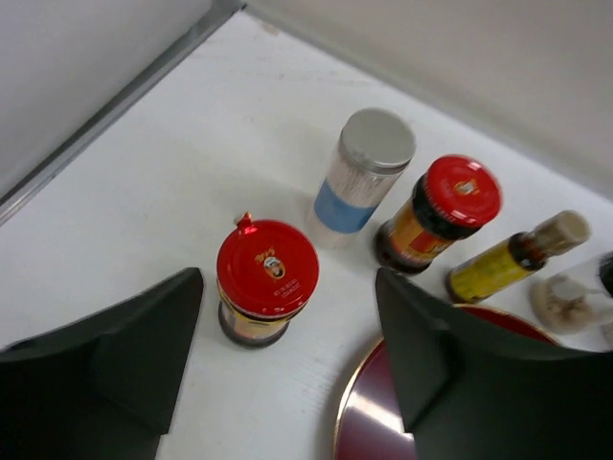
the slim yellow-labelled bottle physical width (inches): 1.4
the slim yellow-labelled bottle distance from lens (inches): 12.4
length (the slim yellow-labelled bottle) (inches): 5.9
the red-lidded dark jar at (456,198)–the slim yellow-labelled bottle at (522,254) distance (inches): 3.2
